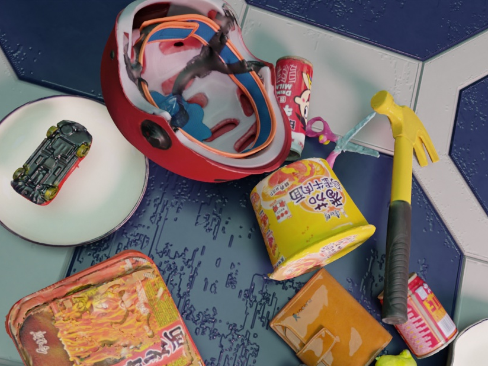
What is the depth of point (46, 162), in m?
0.619
